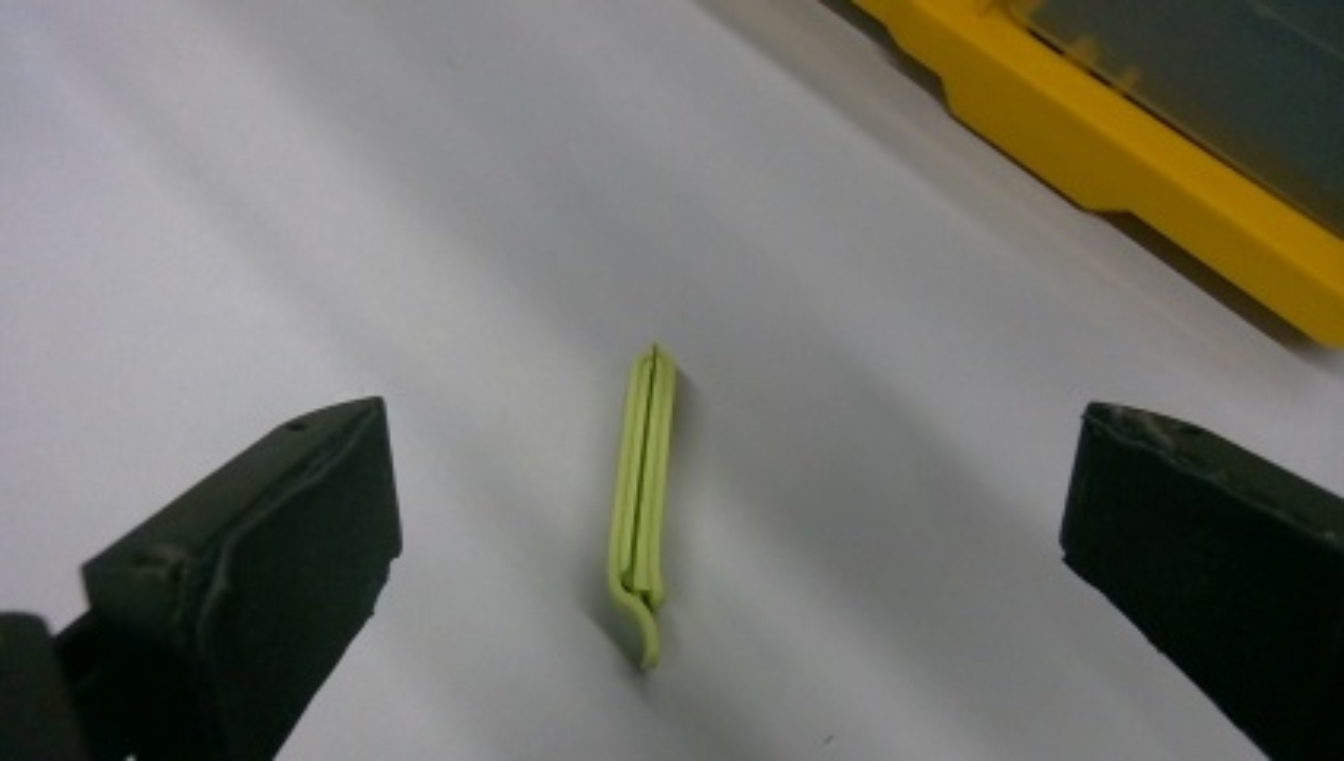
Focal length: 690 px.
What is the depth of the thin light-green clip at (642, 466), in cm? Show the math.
Real size: about 5.7 cm
Edge pixels: (634, 619), (649, 353)
Apparent size = sqrt((649 - 634)^2 + (619 - 353)^2) = 266 px
Depth = focal length * real size / apparent size = 690 * 5.7 / 266 = 14.8 cm
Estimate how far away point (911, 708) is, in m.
0.14
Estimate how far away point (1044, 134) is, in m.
0.19
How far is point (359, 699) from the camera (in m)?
0.13
